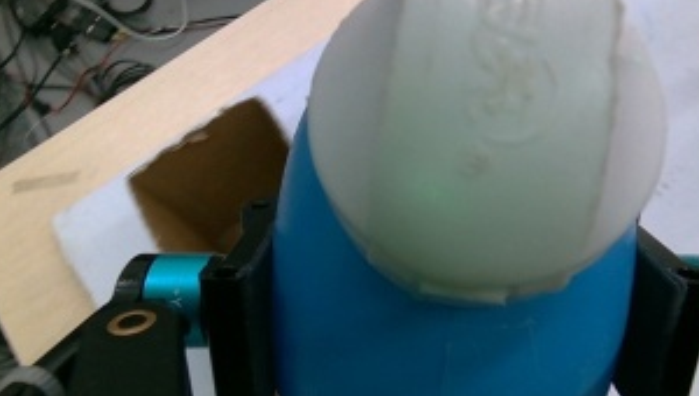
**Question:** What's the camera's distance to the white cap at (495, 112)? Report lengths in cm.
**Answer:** 5.5 cm

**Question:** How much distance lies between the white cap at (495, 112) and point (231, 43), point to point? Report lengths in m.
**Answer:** 0.518 m

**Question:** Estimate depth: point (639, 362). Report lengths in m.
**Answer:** 0.083 m

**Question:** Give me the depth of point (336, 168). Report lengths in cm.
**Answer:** 6.5 cm

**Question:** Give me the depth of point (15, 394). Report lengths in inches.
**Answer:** 2.7 in

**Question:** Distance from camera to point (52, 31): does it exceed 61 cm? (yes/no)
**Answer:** yes

